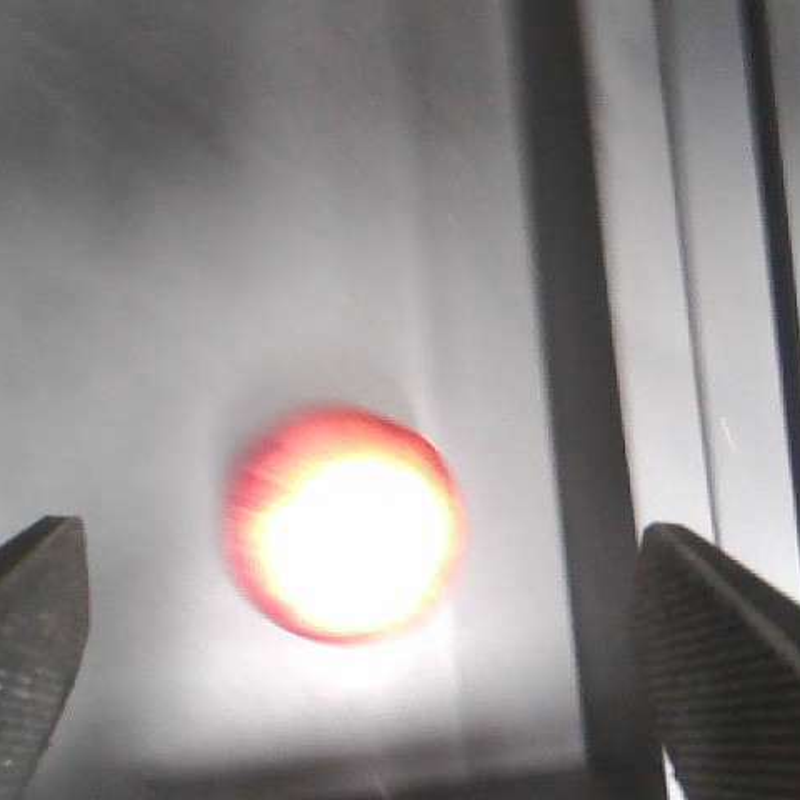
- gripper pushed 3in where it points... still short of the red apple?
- Yes
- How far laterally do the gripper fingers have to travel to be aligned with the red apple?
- Left by 0.2in
